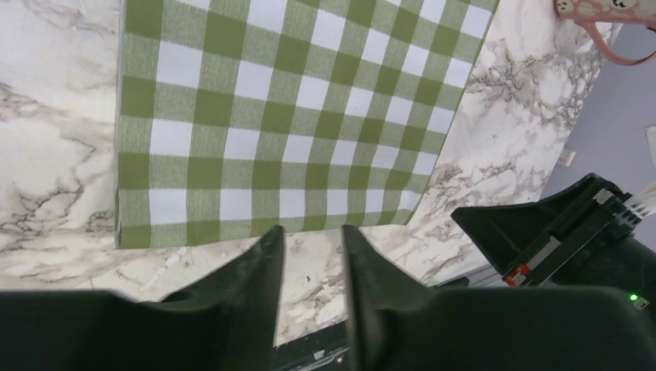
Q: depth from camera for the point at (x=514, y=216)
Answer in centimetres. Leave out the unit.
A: 28.2
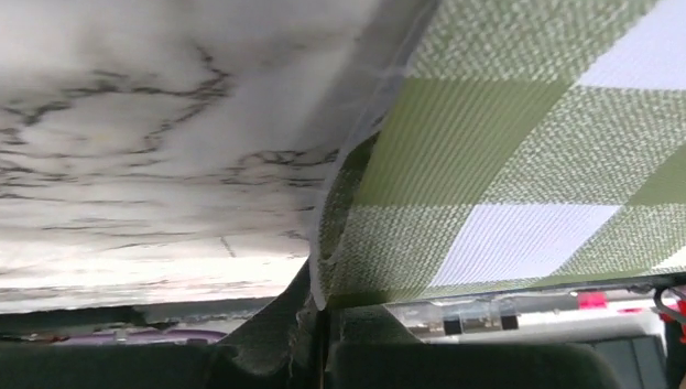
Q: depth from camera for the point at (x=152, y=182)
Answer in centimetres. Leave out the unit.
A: 7.9
